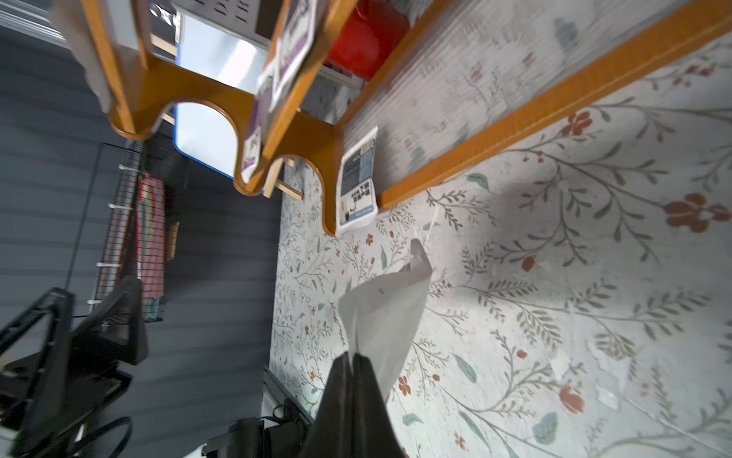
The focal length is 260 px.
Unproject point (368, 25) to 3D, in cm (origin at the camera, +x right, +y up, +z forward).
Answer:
(1.7, 22.6, 31.2)

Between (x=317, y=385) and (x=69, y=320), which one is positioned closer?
(x=69, y=320)

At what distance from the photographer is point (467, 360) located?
0.218m

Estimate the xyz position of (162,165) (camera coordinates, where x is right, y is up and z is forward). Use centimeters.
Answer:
(-46.0, 13.2, 61.2)

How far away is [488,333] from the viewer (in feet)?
0.677

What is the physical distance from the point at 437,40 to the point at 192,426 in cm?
86.3

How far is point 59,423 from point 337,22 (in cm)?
30.4

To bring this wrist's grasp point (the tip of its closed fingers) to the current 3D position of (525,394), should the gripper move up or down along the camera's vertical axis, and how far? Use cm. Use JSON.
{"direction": "down", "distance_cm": 6.0}

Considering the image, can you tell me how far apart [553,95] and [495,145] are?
43 mm

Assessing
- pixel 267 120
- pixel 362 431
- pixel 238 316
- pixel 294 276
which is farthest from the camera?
pixel 238 316

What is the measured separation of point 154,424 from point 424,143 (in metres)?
0.781

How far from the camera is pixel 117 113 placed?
0.263 m

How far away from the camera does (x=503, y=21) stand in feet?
0.753

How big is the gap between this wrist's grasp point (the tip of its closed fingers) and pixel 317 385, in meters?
0.408

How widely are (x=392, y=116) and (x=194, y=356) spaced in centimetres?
68.3

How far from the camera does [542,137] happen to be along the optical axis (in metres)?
0.191

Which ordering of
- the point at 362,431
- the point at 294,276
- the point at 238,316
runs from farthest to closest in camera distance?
1. the point at 238,316
2. the point at 294,276
3. the point at 362,431

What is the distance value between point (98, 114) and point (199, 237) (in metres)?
0.346

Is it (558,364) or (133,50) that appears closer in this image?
(558,364)

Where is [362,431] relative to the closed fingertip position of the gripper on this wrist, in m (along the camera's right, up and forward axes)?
(0.001, 0.003, -0.032)

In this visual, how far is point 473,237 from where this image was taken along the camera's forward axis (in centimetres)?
23.0

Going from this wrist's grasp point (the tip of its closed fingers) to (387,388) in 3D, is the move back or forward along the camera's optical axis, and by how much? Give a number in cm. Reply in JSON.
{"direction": "forward", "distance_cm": 2.1}

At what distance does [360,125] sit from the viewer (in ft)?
1.376

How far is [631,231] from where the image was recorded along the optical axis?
0.479 feet

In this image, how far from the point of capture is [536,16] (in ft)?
0.673

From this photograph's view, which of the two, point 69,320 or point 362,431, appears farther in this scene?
point 69,320

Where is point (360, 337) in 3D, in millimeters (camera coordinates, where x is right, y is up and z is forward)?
(2, -40, 97)
